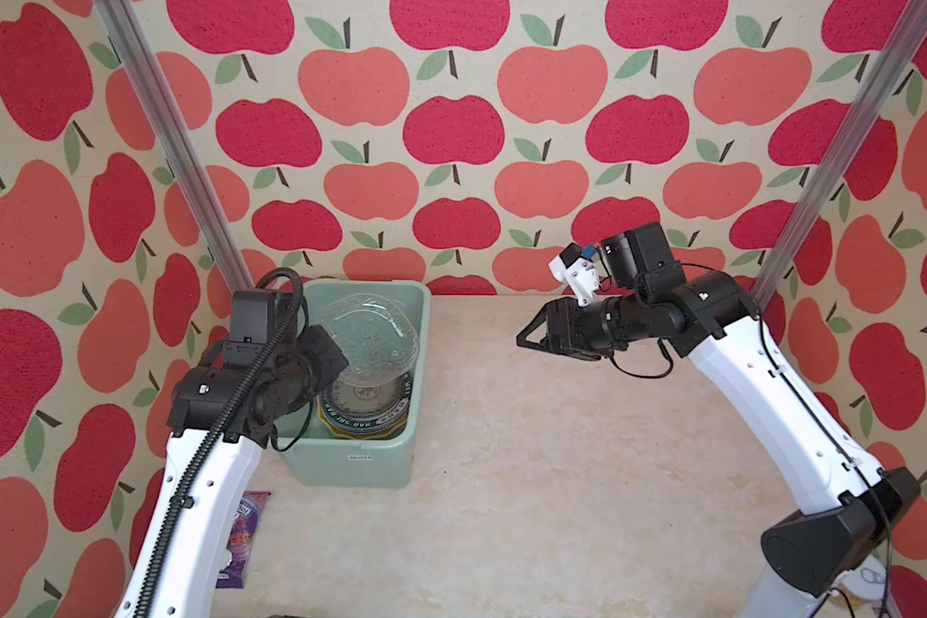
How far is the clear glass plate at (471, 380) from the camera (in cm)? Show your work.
Edges: (449, 358), (493, 403)
Physical size: about 13.8 cm
Size in pixels = sqrt((493 - 449)^2 + (403 - 358)^2) = 63 px
Focal length: about 530 px
Depth = focal length * physical size / size in pixels = 530 * 13.8 / 63 = 116.1 cm
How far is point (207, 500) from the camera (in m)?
0.42
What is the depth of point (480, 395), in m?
1.07
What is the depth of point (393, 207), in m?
1.08
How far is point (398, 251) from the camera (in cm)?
117.7
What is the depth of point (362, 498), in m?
0.94
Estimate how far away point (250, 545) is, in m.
0.87
